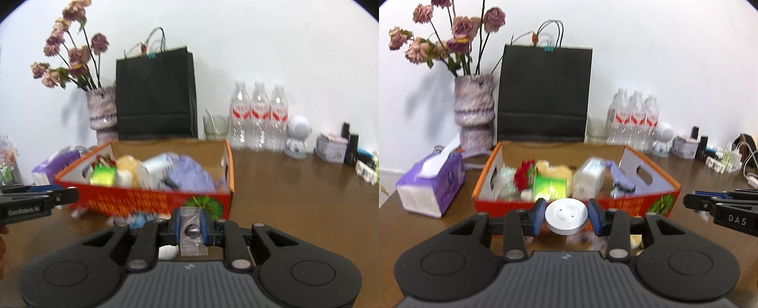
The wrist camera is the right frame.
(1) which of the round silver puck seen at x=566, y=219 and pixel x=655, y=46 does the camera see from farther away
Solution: Pixel x=655, y=46 is the more distant one.
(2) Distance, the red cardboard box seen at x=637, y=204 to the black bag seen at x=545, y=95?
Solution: Close to 360 mm.
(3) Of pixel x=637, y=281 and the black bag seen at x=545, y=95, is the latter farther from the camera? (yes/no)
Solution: yes
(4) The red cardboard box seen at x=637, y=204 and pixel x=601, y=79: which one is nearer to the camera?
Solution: The red cardboard box seen at x=637, y=204, by the look of it.
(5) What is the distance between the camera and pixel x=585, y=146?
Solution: Somewhere near 430 mm.
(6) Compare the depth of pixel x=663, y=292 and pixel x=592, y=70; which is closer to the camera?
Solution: That would be pixel x=663, y=292.
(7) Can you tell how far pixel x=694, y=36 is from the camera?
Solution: The camera is 490 mm from pixel x=694, y=36.
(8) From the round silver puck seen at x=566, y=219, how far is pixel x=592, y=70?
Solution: Roughly 540 mm in a straight line.
